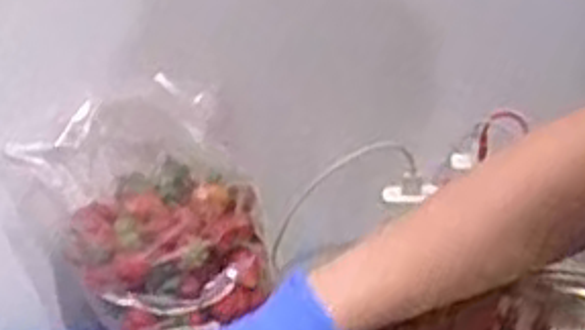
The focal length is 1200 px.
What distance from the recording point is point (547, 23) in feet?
2.821

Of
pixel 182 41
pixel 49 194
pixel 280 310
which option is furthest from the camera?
pixel 182 41

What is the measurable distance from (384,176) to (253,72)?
29.9cm

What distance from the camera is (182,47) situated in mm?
1231

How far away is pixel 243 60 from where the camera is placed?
47.94 inches

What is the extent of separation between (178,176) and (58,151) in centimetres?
9.1

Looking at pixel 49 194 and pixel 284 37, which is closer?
pixel 49 194

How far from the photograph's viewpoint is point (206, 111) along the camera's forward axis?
2.735 feet

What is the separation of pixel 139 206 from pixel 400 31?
30.6 centimetres

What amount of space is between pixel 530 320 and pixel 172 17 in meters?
0.562

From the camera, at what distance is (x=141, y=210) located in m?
0.798

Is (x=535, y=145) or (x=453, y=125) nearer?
(x=535, y=145)

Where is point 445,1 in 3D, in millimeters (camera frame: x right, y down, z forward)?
(110, -119, 880)

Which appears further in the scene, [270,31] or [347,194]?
[270,31]

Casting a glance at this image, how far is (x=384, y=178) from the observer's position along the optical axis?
0.980m

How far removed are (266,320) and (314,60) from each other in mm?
520

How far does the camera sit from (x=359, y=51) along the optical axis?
1.081m

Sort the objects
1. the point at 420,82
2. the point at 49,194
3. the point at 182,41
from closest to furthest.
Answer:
the point at 49,194 → the point at 420,82 → the point at 182,41

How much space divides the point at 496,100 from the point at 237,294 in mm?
365

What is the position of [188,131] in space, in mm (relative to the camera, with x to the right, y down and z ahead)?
(-73, -24, 838)

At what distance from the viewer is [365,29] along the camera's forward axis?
3.393 ft

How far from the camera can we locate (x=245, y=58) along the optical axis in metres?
1.208

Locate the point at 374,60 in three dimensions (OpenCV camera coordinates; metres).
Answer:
(0.073, -0.094, 1.082)
